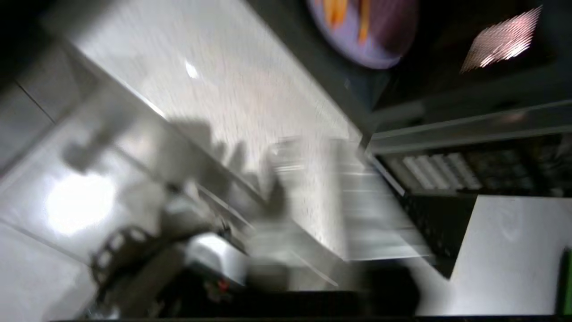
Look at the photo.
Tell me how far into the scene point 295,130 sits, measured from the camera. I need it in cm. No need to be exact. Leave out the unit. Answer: 41
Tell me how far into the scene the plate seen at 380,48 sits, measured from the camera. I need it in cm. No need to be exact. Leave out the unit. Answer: 38
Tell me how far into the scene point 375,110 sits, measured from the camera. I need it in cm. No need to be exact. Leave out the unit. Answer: 41
